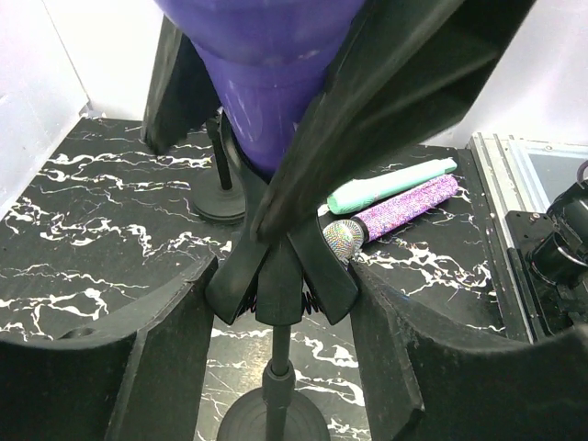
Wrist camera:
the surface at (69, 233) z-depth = 0.513 m
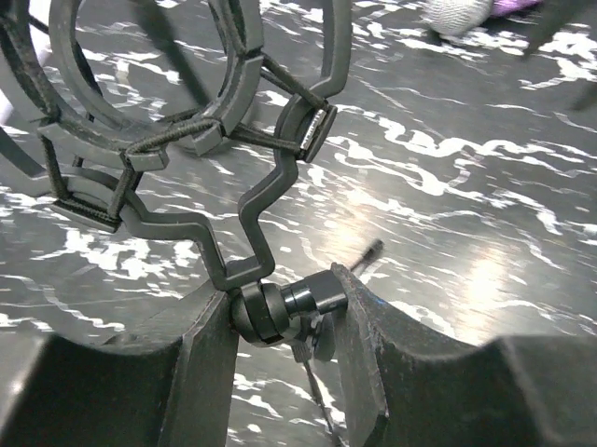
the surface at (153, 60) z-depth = 0.449 m
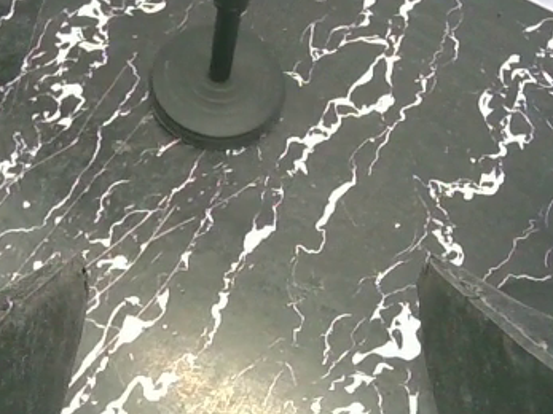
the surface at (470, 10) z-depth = 0.578 m
